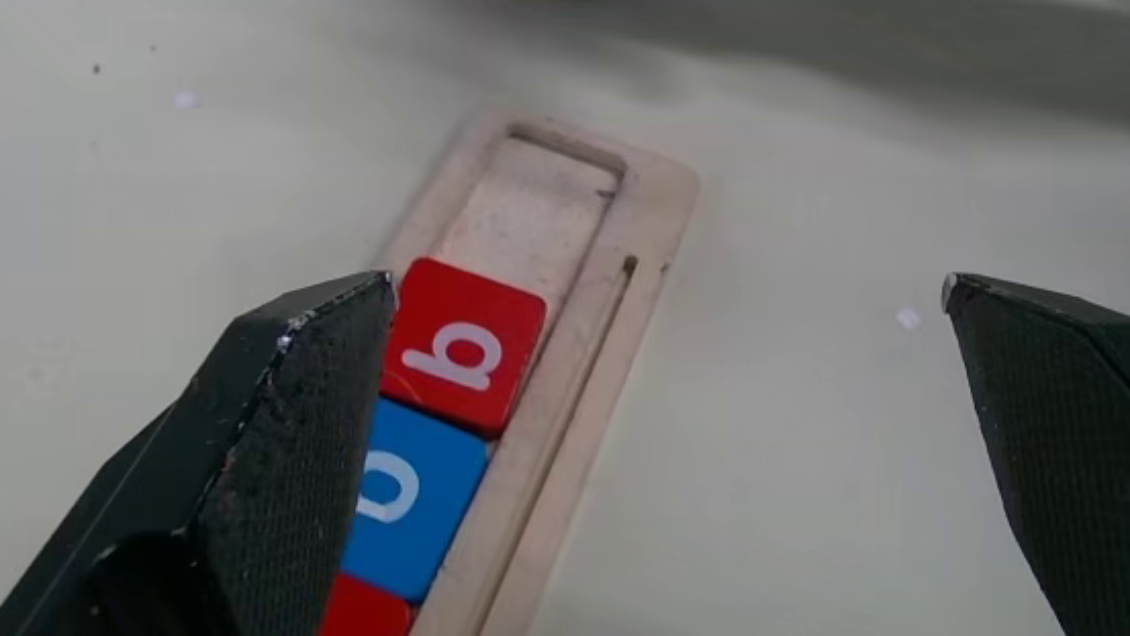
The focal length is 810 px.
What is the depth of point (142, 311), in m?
0.165
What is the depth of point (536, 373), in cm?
16.6
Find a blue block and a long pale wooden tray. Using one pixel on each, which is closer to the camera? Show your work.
Blue block: at (424, 469), depth ≈ 15.0 cm
Long pale wooden tray: at (542, 207), depth ≈ 18.7 cm
Comparison: 15.0 < 18.7
Answer: blue block
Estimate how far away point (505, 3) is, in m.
0.228
